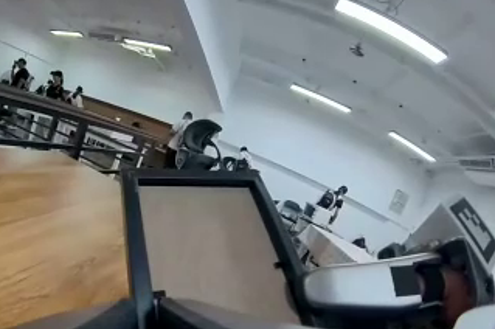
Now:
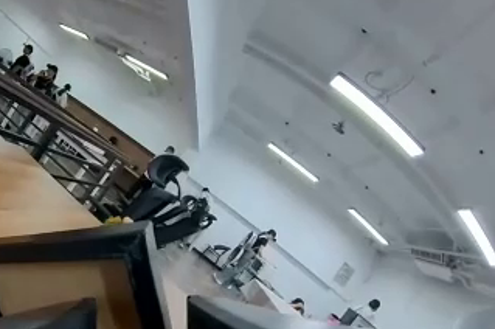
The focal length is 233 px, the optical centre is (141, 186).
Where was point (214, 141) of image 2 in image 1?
[236, 98]
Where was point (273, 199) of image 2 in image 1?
[310, 141]
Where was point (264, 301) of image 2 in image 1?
[323, 248]
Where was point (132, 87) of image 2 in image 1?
[140, 69]
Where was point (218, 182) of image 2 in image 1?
[250, 138]
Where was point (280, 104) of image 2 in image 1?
[291, 43]
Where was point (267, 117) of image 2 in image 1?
[282, 59]
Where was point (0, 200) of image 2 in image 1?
[64, 199]
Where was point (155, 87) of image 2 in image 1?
[162, 62]
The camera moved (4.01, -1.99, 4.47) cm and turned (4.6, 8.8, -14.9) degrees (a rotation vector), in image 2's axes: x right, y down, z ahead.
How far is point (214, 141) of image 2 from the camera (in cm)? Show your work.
Match in image 1: (236, 98)
Lens distortion: too large to triangulate
Depth by eye ≈ 538.7 cm
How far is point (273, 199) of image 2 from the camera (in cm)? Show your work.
Match in image 1: (310, 141)
Lens distortion: too large to triangulate
Depth by eye ≈ 504.1 cm
